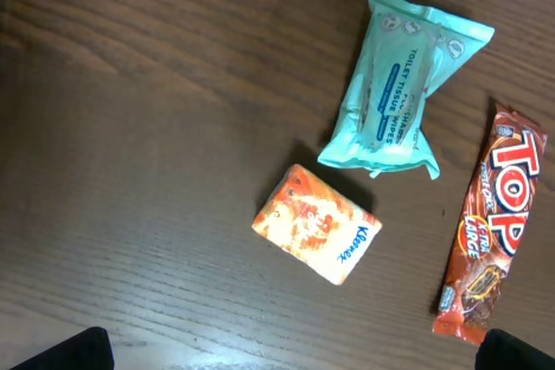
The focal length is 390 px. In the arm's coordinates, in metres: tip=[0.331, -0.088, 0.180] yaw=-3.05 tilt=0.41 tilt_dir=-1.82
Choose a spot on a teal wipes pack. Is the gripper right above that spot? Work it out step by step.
Teal wipes pack: pixel (422, 42)
Going straight down, the gripper lands at: (253, 242)
Offset right in the image ≈ 0.103 m
Offset up in the image ≈ 0.132 m
Image right, in the arm's axes = (cos(yaw), sin(yaw)) = (cos(-3.05), sin(-3.05)) = (-0.996, -0.091)
Image up, in the arm's axes = (-sin(yaw), cos(yaw)) = (0.091, -0.996)
Move = offset right × image right + offset up × image up = 0.103 × (-0.996, -0.091) + 0.132 × (0.091, -0.996) = (-0.091, -0.141) m
New position = tip + move = (0.331, -0.088) + (-0.091, -0.141) = (0.240, -0.229) m
Length of the move = √((-0.091)² + (-0.141)²) = 0.168 m
Lined up (within 0.02 m)? 0.168 ≥ 0.02, so no
